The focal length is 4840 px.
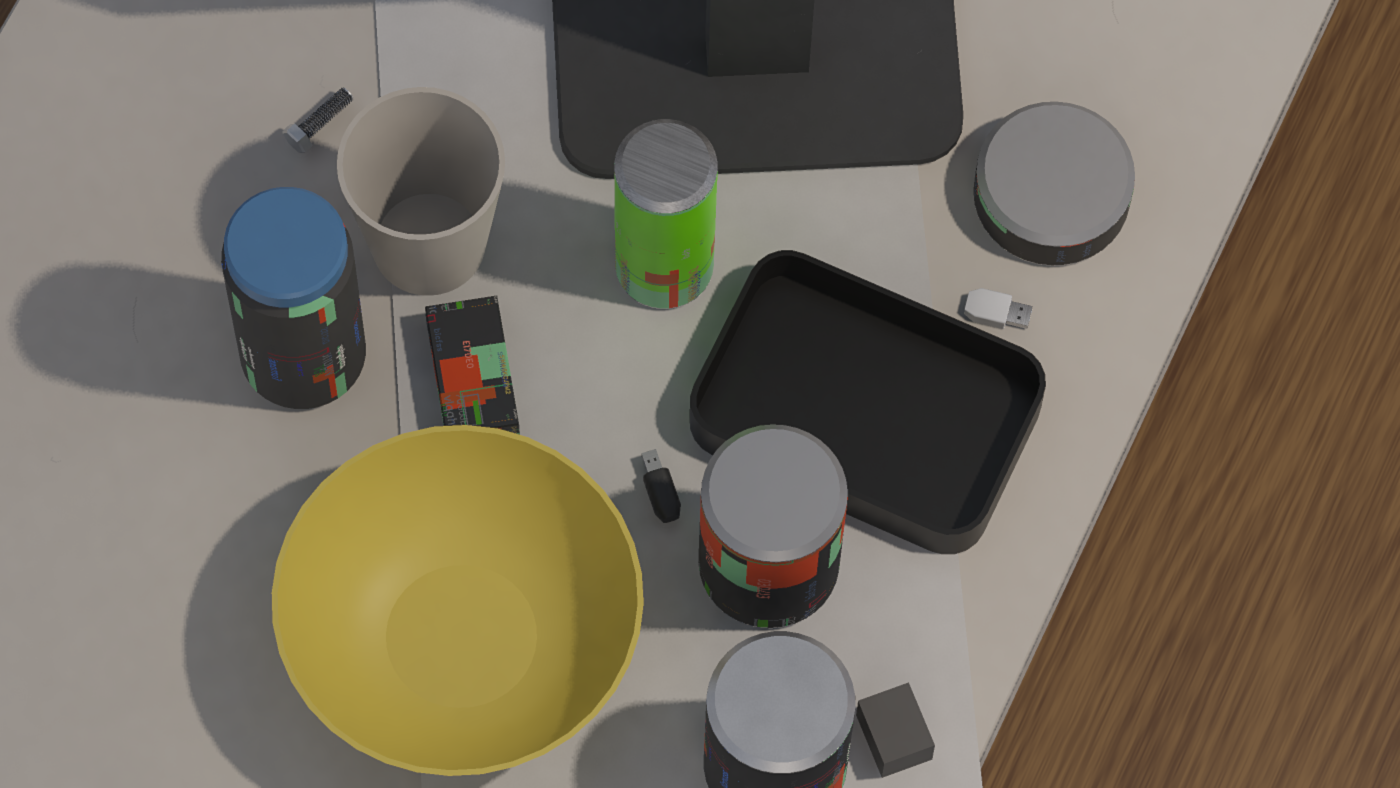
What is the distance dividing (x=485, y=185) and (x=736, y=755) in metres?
0.362

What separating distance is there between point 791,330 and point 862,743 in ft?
0.764

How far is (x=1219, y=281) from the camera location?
10.927 ft

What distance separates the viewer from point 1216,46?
2661 mm

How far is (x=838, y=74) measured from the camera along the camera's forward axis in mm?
2638

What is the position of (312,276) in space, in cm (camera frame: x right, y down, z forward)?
(-19.5, -5.9, 243.8)

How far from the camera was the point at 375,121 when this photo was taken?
8.315 ft

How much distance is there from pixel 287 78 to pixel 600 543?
0.336 meters

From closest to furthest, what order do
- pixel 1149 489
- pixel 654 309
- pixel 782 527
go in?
pixel 782 527, pixel 654 309, pixel 1149 489

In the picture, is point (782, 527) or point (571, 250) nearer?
point (782, 527)

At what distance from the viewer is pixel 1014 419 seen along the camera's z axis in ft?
8.435

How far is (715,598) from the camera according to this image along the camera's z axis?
99.21 inches

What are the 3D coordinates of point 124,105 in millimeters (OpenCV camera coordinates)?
(-314, -157, 2638)

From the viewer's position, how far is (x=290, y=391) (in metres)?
2.544

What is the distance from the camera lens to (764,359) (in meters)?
2.582

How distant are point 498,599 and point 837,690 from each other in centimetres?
21.9

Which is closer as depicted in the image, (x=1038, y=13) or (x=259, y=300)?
(x=259, y=300)
